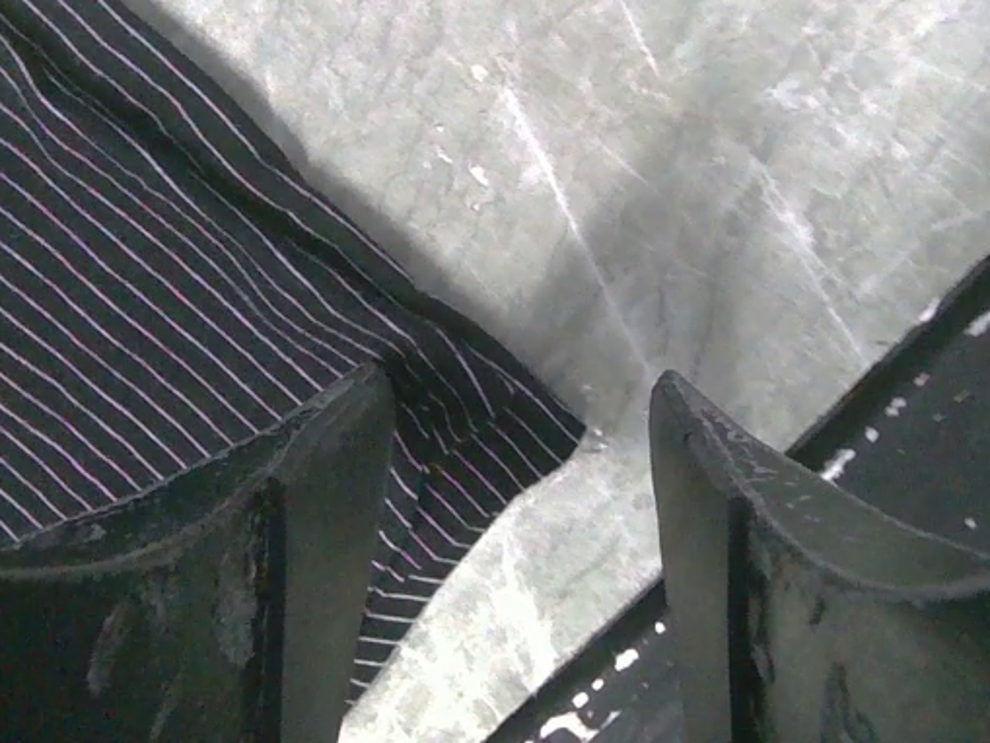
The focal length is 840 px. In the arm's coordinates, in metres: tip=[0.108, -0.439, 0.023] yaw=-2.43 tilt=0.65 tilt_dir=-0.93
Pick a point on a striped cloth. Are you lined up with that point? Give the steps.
Striped cloth: at (53, 284)
Going straight down, the gripper lands at: (517, 367)
Gap right in the image: about -0.083 m
Gap up in the image: about 0.015 m
Image right, in the arm's axes = (cos(yaw), sin(yaw)) = (cos(-2.43), sin(-2.43)) = (-0.757, -0.653)
Image up, in the arm's axes = (-sin(yaw), cos(yaw)) = (0.653, -0.757)
Move = gap right * image right + gap up * image up = -0.083 * (-0.757, -0.653) + 0.015 * (0.653, -0.757) = (0.073, 0.043) m
Goal = tip + move = (0.108, -0.439) + (0.073, 0.043) = (0.181, -0.396) m
Length of the move = sqrt(0.073^2 + 0.043^2) = 0.085 m
Lined up (within 0.02 m)? 0.085 >= 0.02, so no
